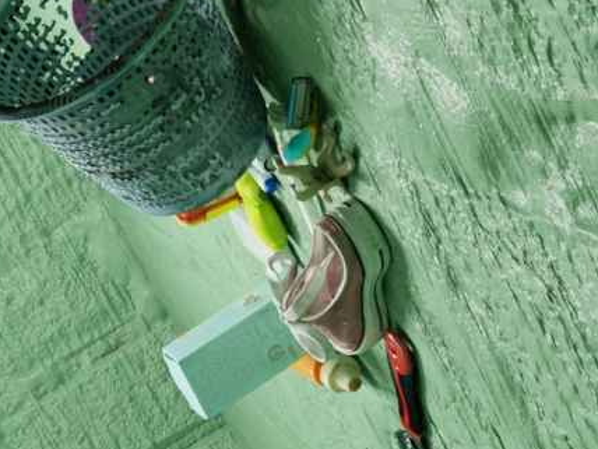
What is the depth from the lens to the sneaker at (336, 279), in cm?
108.8
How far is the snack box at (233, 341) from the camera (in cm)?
131.5
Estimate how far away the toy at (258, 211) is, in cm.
131.1
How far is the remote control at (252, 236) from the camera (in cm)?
141.8
